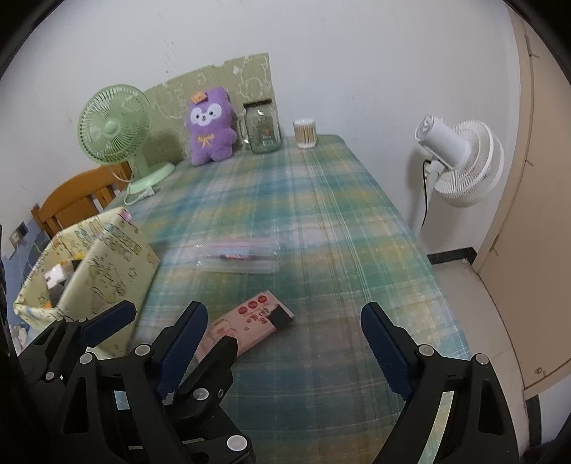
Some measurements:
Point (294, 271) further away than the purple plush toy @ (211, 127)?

no

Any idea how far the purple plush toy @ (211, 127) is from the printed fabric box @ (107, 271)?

46.3 cm

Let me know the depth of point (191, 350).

8.9 cm

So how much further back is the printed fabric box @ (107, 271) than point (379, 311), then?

6.9 cm

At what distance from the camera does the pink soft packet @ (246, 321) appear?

18.3 cm

